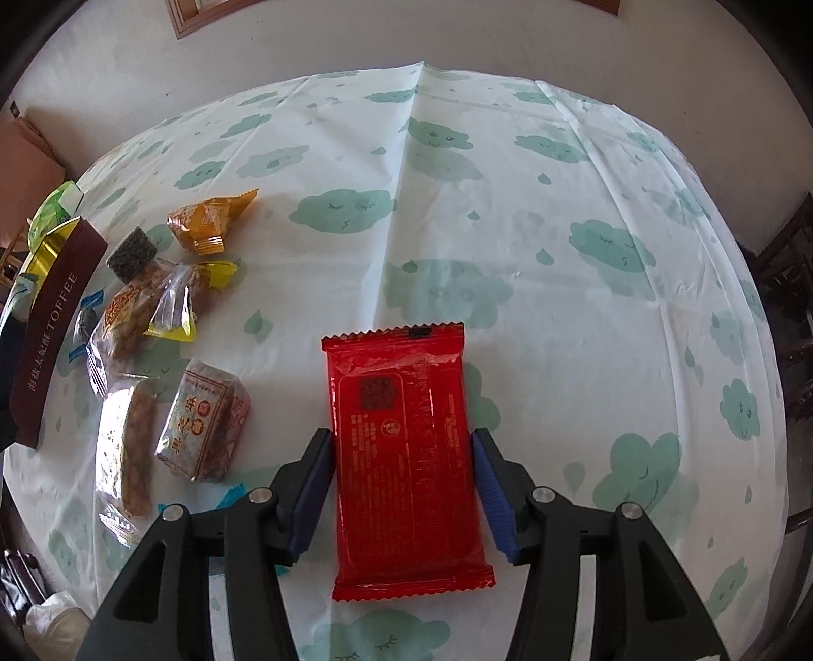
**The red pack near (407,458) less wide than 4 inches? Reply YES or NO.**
YES.

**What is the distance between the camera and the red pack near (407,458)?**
4.3 inches, roughly.

